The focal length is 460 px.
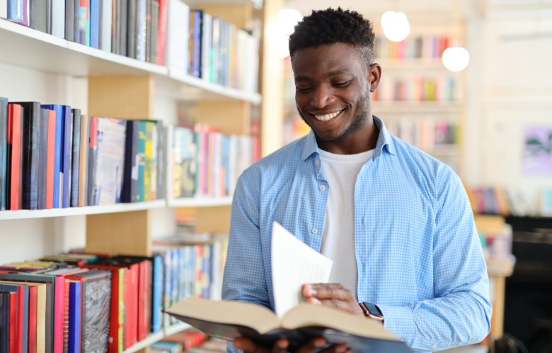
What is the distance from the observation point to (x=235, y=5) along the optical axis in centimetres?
234

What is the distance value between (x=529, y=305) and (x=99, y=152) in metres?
4.13

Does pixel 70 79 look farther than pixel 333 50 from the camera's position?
Yes

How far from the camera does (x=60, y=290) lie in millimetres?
1226

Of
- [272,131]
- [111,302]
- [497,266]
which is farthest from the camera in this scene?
[497,266]

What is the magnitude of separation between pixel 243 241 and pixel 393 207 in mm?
391

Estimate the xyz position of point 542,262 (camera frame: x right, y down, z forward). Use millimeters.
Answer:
(2339, 755, 3996)

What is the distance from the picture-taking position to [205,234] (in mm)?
2258

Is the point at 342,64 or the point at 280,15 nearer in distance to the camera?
the point at 342,64

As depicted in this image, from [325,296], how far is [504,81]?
464 cm

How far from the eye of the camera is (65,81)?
167 cm

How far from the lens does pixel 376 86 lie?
1283 millimetres

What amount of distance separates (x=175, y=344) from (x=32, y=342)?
0.81m

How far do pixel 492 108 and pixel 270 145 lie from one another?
3211 millimetres

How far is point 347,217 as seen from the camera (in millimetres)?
1156

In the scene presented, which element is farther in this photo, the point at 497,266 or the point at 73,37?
the point at 497,266

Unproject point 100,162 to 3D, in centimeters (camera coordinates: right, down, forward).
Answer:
(-54, -4, 139)

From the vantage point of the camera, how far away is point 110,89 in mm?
1633

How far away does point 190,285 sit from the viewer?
1880mm

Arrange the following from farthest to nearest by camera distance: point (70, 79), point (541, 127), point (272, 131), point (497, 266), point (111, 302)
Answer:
point (541, 127) > point (497, 266) > point (272, 131) > point (70, 79) > point (111, 302)

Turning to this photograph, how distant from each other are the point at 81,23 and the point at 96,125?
29cm

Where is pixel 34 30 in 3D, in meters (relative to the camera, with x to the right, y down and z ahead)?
(-0.60, -0.36, 1.13)

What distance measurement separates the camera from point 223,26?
206 cm
